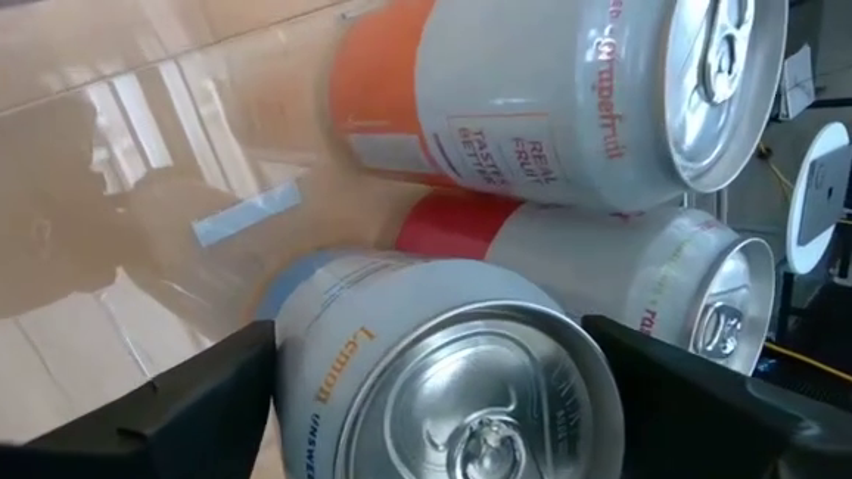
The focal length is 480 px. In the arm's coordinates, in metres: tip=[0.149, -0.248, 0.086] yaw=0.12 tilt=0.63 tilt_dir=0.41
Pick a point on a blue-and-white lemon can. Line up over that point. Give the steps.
Blue-and-white lemon can: at (460, 398)
Going straight down, the gripper lands at: (424, 349)
Error right in the image ~ -0.013 m, ignoring height (the point only appears right of the landing spot because of the viewpoint)
Error up in the image ~ 0.002 m
Image right, in the arm's axes = (cos(yaw), sin(yaw)) = (cos(0.12), sin(0.12)) = (0.993, 0.120)
Image up, in the arm's axes = (-sin(yaw), cos(yaw)) = (-0.120, 0.993)
Move = error right * image right + error up * image up = -0.013 * (0.993, 0.120) + 0.002 * (-0.120, 0.993) = (-0.013, 0.000) m
Goal = tip + move = (0.149, -0.248) + (-0.013, 0.000) = (0.136, -0.248) m
Length of the move = sqrt((-0.013)**2 + 0.000**2) = 0.013 m
Lined up before the move (within 0.02 m)? 0.013 < 0.02, so yes
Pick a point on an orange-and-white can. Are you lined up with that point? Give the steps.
Orange-and-white can: at (504, 103)
Going straight down, the gripper lands at: (424, 349)
Error right in the image ~ 0.031 m
Error up in the image ~ 0.057 m
Image right, in the arm's axes = (cos(yaw), sin(yaw)) = (cos(0.12), sin(0.12)) = (0.993, 0.120)
Image up, in the arm's axes = (-sin(yaw), cos(yaw)) = (-0.120, 0.993)
Move = error right * image right + error up * image up = 0.031 * (0.993, 0.120) + 0.057 * (-0.120, 0.993) = (0.024, 0.060) m
Goal = tip + move = (0.149, -0.248) + (0.024, 0.060) = (0.173, -0.188) m
Length of the move = sqrt(0.024**2 + 0.060**2) = 0.065 m
Lined up (within 0.02 m)? 0.065 >= 0.02, so no
